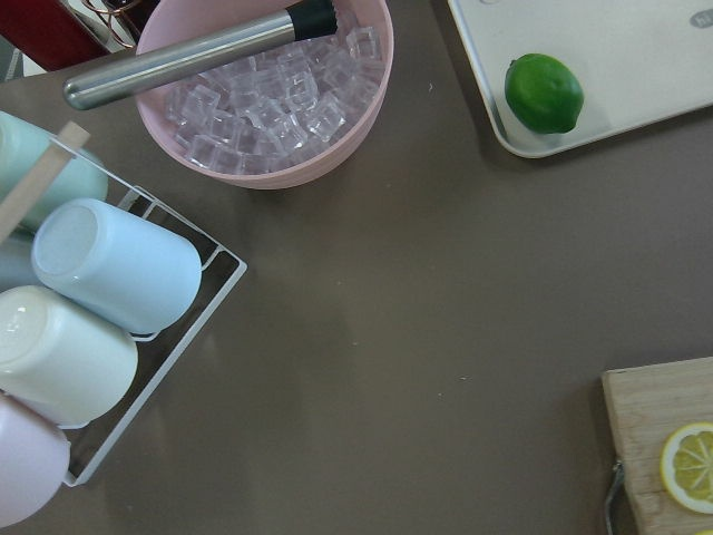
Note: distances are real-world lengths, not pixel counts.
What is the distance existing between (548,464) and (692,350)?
139mm

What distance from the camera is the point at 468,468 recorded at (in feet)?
1.290

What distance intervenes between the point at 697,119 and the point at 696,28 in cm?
8.5

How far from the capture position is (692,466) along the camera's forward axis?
355 mm

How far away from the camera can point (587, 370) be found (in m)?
0.397

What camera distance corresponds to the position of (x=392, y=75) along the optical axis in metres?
0.473

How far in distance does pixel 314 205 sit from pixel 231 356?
0.148 m

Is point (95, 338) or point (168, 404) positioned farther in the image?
point (168, 404)

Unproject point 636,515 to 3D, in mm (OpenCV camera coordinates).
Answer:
(197, 173, 364)

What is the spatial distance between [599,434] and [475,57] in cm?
32.8

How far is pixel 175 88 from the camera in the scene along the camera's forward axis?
407mm

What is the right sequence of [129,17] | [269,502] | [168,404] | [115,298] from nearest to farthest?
[115,298], [269,502], [168,404], [129,17]

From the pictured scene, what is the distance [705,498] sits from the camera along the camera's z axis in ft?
1.147

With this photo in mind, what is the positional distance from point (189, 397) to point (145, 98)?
9.48 inches

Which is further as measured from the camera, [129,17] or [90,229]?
[129,17]

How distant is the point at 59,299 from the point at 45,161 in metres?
0.081

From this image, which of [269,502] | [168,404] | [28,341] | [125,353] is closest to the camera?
[28,341]

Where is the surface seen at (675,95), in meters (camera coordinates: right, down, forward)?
(0.265, -0.146, 0.429)

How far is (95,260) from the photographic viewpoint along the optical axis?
0.975 feet

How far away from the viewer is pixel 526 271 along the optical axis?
0.419m

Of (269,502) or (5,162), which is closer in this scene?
(5,162)

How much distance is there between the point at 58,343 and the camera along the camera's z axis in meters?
0.301

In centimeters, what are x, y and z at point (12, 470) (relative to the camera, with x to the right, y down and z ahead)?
(-21.0, 12.2, 31.4)
